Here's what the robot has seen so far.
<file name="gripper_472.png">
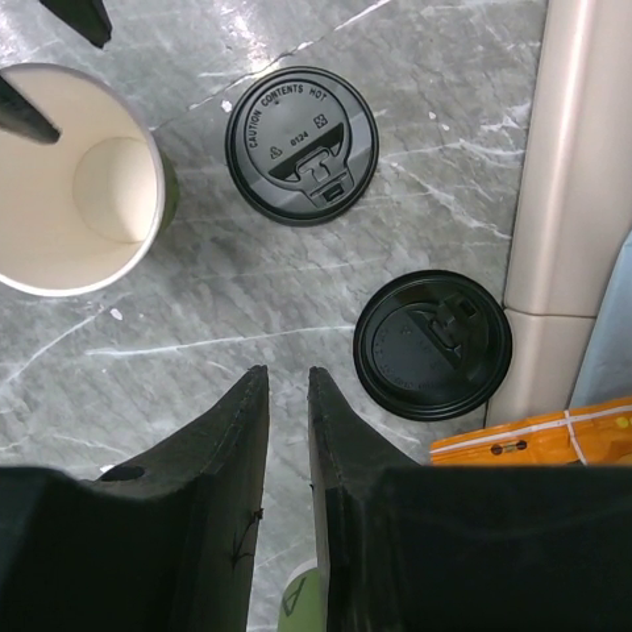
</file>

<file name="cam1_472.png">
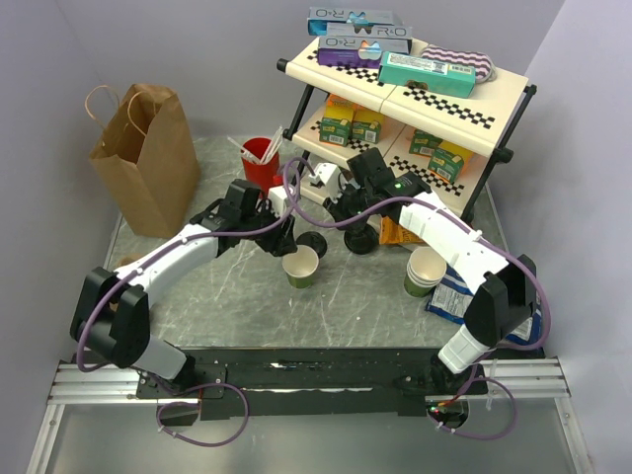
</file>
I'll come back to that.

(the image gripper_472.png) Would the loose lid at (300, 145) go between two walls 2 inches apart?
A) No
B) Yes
A) No
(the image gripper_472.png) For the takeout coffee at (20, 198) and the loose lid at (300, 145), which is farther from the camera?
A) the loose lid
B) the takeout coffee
A) the loose lid
